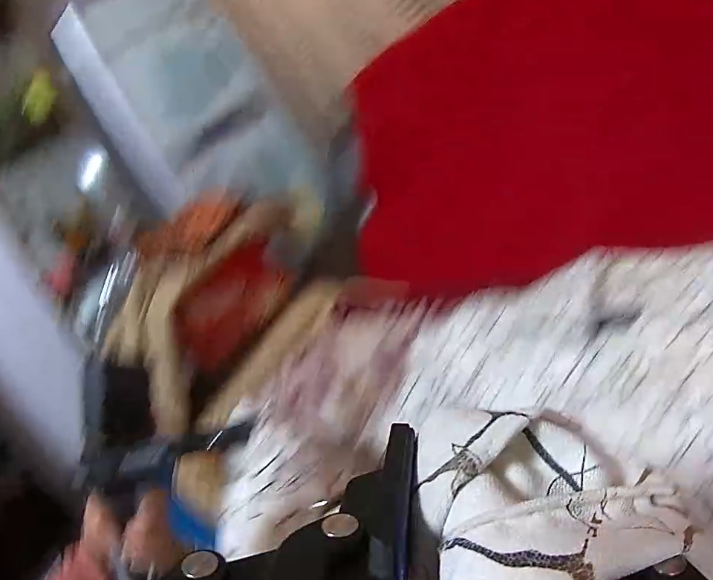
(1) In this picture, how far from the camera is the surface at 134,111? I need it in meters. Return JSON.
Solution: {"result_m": 1.209}
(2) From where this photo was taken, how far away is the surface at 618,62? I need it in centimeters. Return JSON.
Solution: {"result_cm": 48.8}
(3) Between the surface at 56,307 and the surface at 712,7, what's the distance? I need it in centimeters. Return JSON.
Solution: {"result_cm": 171.2}
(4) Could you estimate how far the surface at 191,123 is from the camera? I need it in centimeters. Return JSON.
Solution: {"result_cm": 128.7}
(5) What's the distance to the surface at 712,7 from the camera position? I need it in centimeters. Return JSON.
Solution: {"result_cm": 34.5}
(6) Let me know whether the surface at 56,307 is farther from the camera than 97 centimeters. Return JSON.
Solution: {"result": true}
